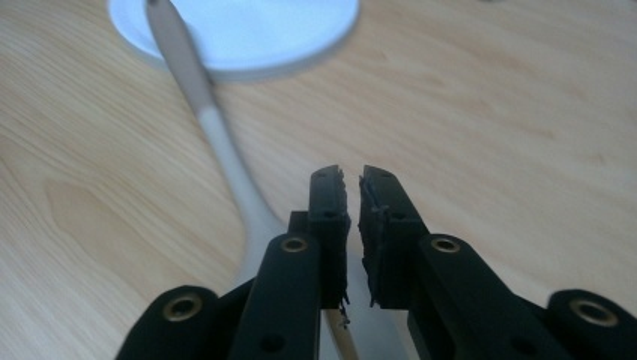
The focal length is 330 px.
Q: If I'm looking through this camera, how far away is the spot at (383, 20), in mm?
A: 291 mm
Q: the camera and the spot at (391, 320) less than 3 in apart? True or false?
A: false
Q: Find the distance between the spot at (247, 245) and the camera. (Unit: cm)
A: 17.3 cm
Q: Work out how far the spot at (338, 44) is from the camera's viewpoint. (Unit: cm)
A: 26.5 cm
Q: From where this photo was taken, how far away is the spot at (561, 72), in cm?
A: 26.6 cm
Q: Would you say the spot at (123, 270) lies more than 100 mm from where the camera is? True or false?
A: true
